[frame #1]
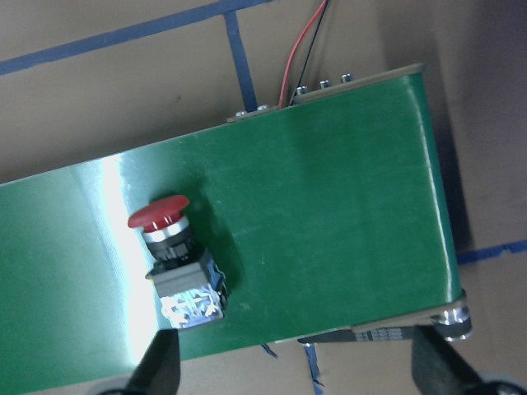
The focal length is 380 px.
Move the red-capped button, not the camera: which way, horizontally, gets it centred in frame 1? right
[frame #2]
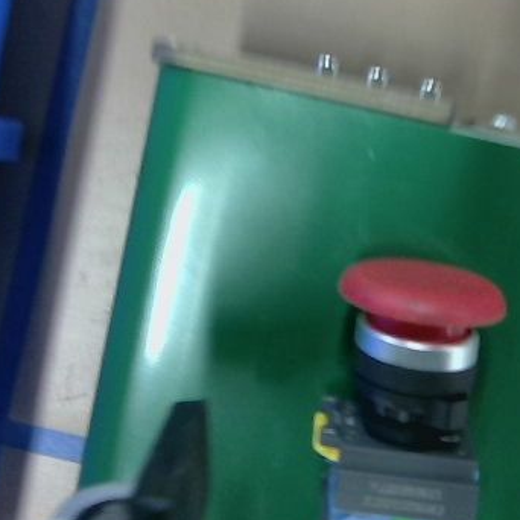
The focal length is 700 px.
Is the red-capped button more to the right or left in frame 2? right
